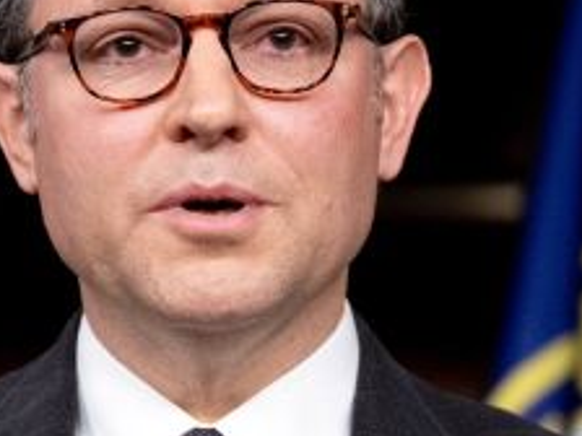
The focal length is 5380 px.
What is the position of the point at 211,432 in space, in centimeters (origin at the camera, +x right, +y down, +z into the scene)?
(-6, 17, 419)

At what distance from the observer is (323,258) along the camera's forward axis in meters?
4.21

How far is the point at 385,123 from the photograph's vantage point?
4650mm

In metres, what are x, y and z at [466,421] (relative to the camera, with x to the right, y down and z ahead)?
(0.14, 0.17, 4.41)

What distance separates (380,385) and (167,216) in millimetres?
319

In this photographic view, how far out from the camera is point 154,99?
4.16m

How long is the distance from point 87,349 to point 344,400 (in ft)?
0.71

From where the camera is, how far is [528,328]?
6.78m

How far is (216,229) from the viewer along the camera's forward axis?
13.5 feet

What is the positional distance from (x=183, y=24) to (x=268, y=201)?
0.16 meters

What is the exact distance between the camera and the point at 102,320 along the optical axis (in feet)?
14.3

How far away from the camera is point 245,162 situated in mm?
4133

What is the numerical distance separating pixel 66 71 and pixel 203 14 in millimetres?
144

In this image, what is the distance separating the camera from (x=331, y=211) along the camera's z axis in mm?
4208

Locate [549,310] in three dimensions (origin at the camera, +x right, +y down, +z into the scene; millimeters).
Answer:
(327, 117, 6798)

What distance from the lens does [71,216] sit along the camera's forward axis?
4.23m

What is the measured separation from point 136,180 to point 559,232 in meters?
2.74
